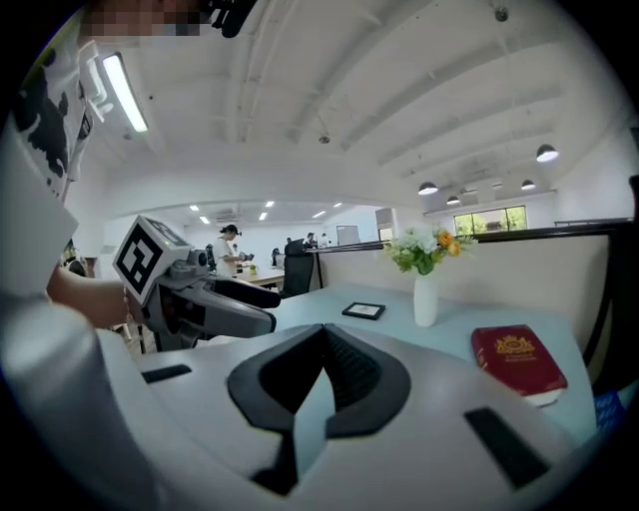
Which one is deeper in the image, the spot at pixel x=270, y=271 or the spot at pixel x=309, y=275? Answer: The spot at pixel x=270, y=271.
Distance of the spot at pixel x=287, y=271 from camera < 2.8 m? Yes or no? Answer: Yes.
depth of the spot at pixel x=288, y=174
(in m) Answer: 2.94 m.
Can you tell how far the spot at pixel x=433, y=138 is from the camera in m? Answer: 2.66 m.
